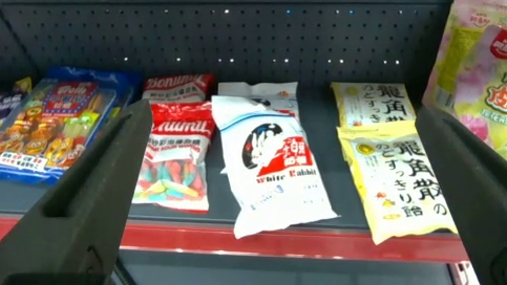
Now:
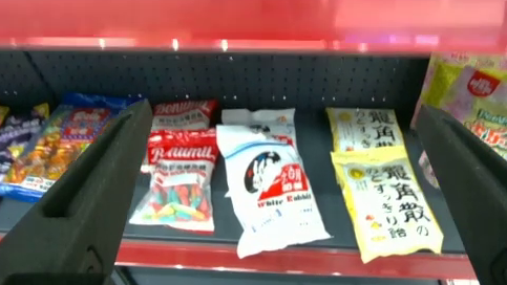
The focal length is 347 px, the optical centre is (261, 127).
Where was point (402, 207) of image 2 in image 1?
[417, 184]
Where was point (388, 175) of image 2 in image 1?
[401, 150]
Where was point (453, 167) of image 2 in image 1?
on the gripper
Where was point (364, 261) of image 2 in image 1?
[376, 242]
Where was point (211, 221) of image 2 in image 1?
[205, 200]
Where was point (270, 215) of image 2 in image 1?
[270, 191]
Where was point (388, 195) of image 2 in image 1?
[401, 171]
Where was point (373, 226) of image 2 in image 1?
[385, 204]
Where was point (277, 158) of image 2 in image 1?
[279, 130]
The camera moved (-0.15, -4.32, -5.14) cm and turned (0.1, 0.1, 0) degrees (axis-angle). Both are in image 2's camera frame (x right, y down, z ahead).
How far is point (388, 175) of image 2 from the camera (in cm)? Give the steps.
Match in image 1: (401, 150)
Lens distortion: small
With the camera's turn undone = (401, 150) rotated by (-0.1, -0.1, 0) degrees = (400, 151)
Parallax in y = 151 - 175 = -24 px
Pixels from centre = 151 - 127 = 24 px
Depth = (focal length * move down - pixels from centre * move ahead) / parallax = (347 * (-4.32) - 24 * (-5.14)) / (-24) = (-1499.04 - (-123.36)) / (-24) = -1375.68 / (-24) = 57.3 cm
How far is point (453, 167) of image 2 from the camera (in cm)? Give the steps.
Match in image 1: it moves with the camera, so can't triangulate
Depth: about 10.6 cm
